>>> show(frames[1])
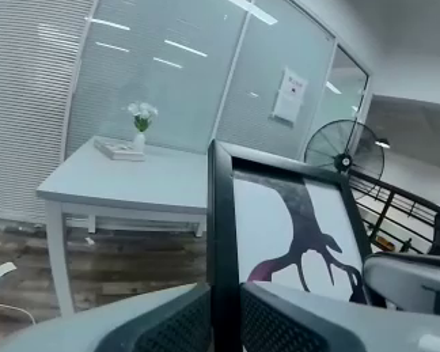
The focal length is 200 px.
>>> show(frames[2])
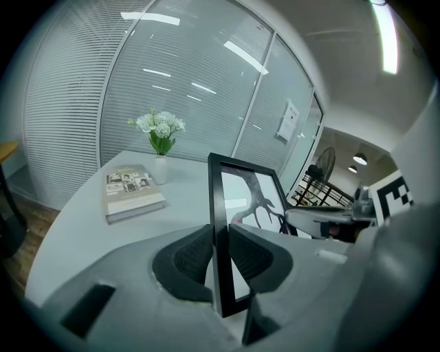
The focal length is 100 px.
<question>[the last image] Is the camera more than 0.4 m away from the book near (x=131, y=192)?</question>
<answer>no</answer>
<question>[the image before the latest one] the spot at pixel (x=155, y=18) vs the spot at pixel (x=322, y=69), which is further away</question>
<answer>the spot at pixel (x=322, y=69)</answer>
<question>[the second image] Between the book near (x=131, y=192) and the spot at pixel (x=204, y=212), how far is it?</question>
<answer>roughly 0.25 m</answer>
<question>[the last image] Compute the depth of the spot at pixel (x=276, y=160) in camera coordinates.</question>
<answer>roughly 1.36 m</answer>
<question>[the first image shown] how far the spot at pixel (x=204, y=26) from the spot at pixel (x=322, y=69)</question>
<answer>roughly 1.38 m</answer>
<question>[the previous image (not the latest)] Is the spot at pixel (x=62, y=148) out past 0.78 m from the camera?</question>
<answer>yes</answer>
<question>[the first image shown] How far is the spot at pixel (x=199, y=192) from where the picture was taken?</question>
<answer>roughly 0.78 m</answer>
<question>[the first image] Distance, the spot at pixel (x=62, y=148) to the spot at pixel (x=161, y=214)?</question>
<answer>roughly 1.14 m</answer>
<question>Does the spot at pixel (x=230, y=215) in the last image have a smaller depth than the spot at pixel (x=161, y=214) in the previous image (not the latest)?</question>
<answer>yes</answer>
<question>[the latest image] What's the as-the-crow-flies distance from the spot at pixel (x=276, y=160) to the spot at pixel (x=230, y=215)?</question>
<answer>roughly 1.48 m</answer>
